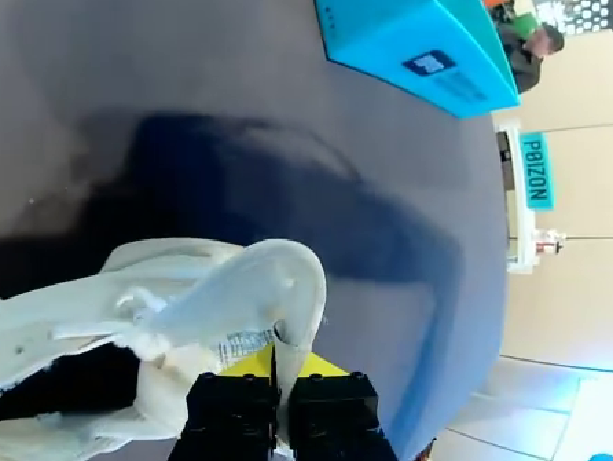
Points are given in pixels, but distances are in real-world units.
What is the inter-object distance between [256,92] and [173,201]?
0.117 metres

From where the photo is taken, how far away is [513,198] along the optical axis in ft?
4.221

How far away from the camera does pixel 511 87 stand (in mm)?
390

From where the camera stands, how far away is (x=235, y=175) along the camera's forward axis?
0.214 meters

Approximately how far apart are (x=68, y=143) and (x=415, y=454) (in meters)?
0.668

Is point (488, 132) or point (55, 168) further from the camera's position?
point (488, 132)

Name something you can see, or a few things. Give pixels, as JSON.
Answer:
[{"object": "shoe", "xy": [46, 383]}, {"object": "tongue", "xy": [254, 275]}]

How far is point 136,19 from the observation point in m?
0.158

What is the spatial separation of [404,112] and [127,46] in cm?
34.2

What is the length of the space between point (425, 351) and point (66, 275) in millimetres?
443

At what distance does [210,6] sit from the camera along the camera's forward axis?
7.76 inches

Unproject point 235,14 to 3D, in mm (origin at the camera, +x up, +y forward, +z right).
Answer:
(207, 213, -62)

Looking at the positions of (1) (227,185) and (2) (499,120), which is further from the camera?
(2) (499,120)

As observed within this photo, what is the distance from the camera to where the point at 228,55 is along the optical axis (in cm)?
21.0

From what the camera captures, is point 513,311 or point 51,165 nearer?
point 51,165

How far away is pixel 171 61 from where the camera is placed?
0.591 ft

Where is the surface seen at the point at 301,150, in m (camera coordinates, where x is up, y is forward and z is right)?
(0.072, 0.253, -0.004)

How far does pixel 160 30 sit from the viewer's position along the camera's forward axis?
0.172 meters
